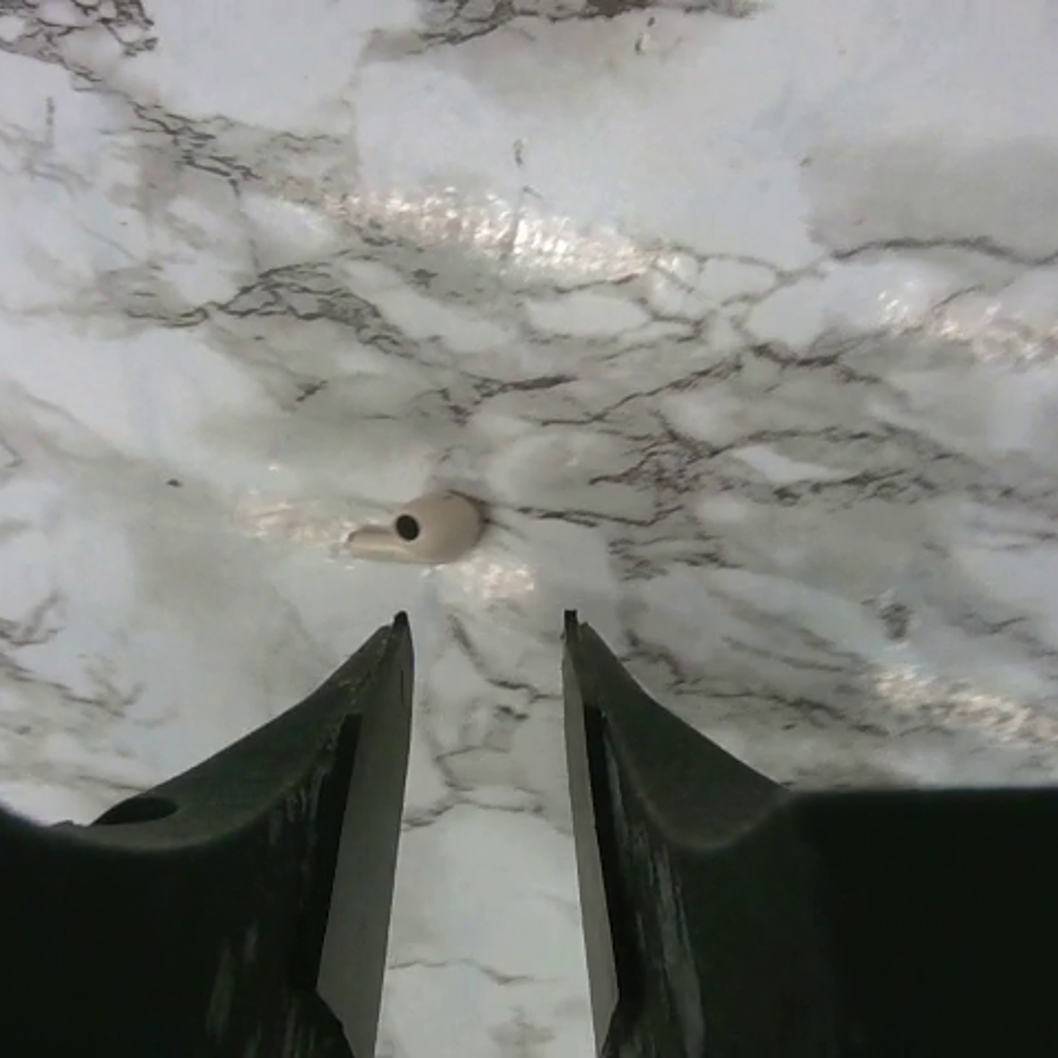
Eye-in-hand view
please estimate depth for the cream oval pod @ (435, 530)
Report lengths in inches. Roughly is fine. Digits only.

7

